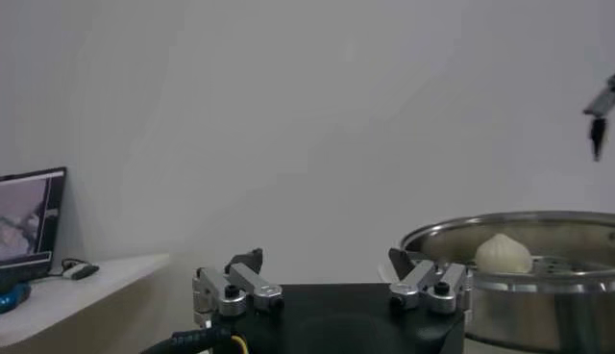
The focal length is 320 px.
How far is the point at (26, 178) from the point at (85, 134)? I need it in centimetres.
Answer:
They're about 16.0cm apart.
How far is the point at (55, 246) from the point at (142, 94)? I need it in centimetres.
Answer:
They're about 37.9cm apart.
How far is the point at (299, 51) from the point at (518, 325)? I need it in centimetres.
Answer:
They're about 61.4cm apart.
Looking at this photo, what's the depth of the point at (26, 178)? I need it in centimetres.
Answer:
The point at (26, 178) sits about 70.2cm away.
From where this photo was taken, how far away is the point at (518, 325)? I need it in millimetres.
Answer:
That's 272mm.
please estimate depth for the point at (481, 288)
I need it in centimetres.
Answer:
Looks like 28.9cm.
